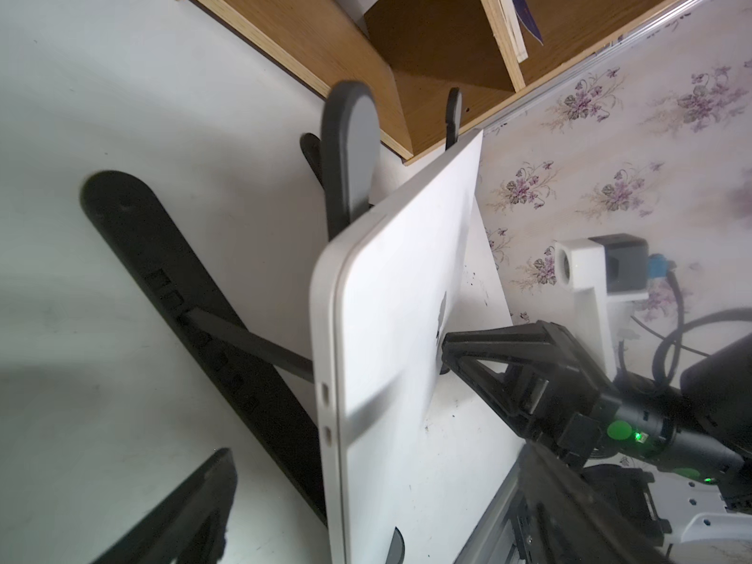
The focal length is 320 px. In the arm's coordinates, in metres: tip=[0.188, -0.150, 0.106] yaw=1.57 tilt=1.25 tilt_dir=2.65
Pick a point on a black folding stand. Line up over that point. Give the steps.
Black folding stand: pixel (169, 305)
Spot straight below the gripper: (358, 461)
Error right in the image ≈ -0.035 m
Error up in the image ≈ 0.062 m
Image right, in the arm's axes = (cos(yaw), sin(yaw)) = (cos(1.57), sin(1.57)) = (0.001, 1.000)
Image up, in the arm's axes = (-sin(yaw), cos(yaw)) = (-1.000, 0.001)
Move = error right × image right + error up × image up = -0.035 × (0.001, 1.000) + 0.062 × (-1.000, 0.001) = (-0.062, -0.035) m
Target = tip + move = (0.188, -0.150) + (-0.062, -0.035) = (0.126, -0.185) m
Length of the move = √((-0.062)² + (-0.035)²) = 0.071 m
Lined up before the move (within 0.02 m)? 0.071 ≥ 0.02, so no
